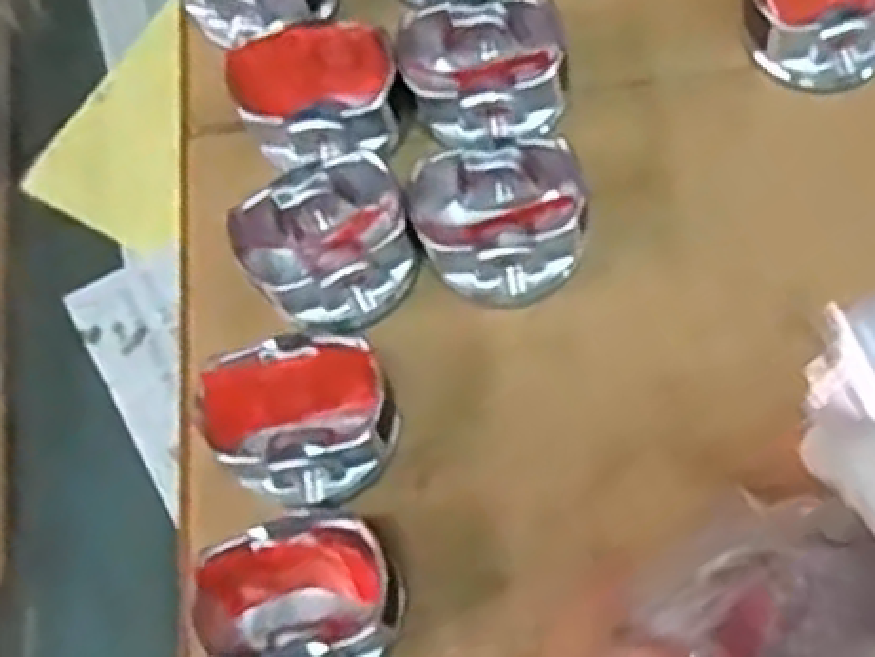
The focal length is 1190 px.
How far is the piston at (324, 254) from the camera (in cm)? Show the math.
Endpoints: (234, 258), (407, 209)
Physical span ≈ 7.5 cm
Apparent span = sqrt((407 - 234)^2 + (258 - 209)^2) = 180 px
Distance from the camera = focal length * physical span / apparent span = 1190 * 7.5 / 180 = 49.6 cm
